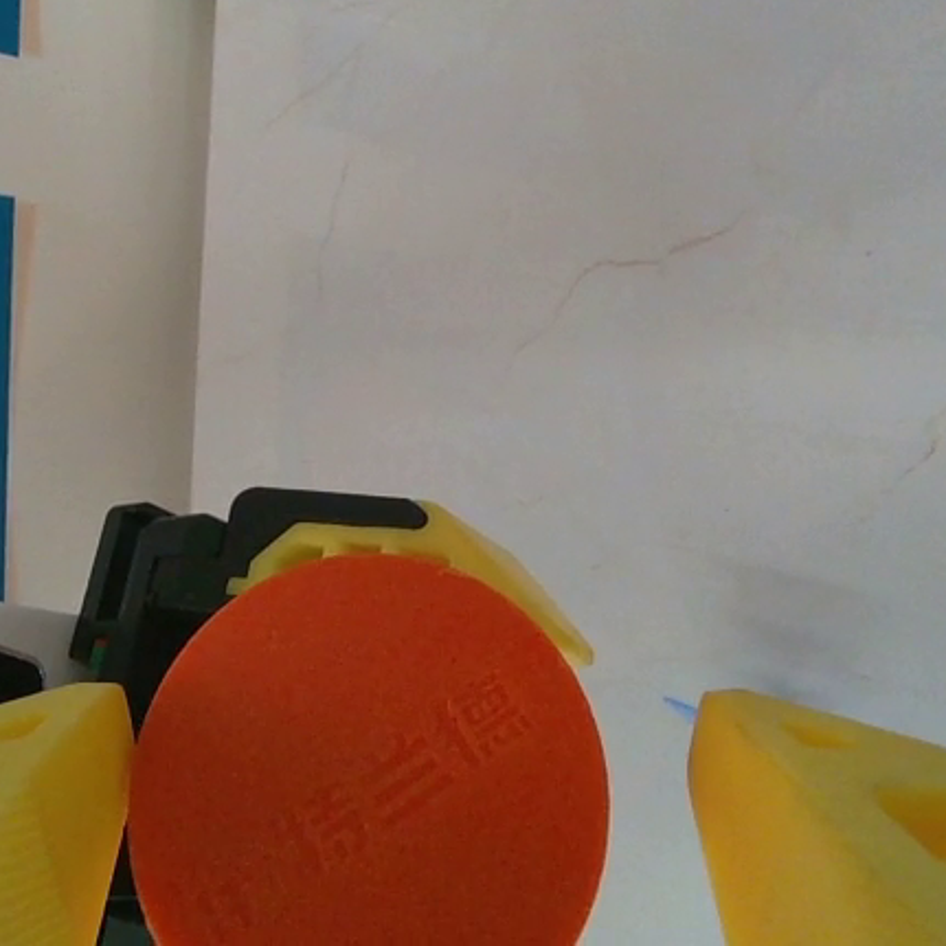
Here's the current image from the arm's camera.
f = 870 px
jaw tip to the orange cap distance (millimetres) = 9
